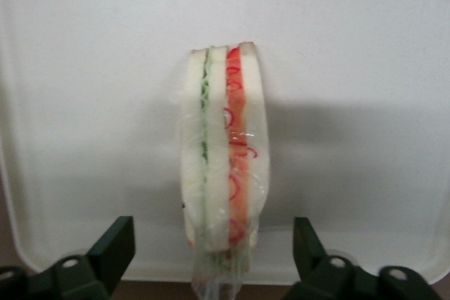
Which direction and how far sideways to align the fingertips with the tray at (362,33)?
right 10.3 centimetres
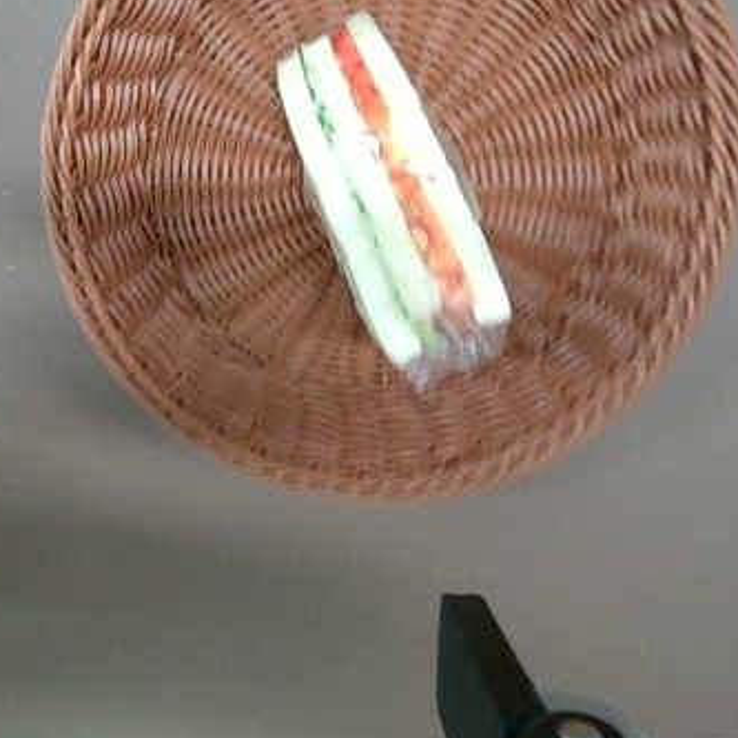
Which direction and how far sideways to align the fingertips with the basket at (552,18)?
right 14.3 centimetres
